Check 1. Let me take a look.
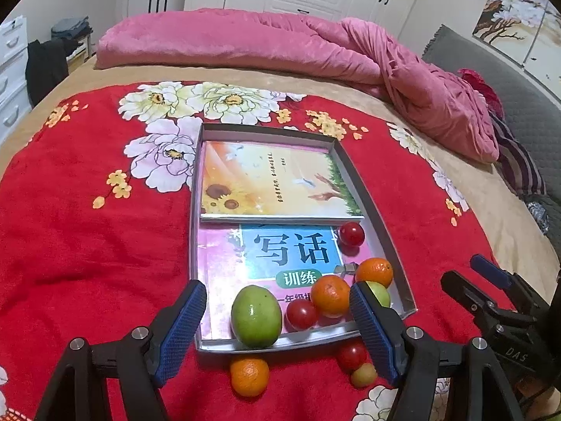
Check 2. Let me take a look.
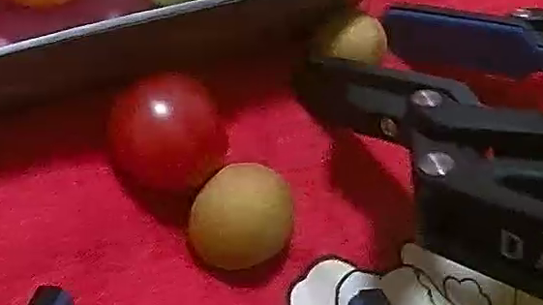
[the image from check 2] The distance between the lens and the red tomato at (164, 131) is 139mm.
